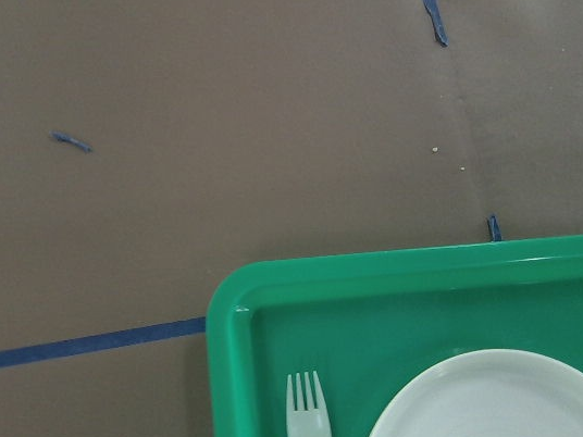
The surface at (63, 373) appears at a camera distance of 30.7cm.
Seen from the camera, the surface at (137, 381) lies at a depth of 30.9cm.
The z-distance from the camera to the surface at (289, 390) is 31.2cm.
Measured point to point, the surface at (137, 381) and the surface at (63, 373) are 4.5cm apart.
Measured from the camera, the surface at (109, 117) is 34.5cm away.
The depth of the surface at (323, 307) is 32.5cm.
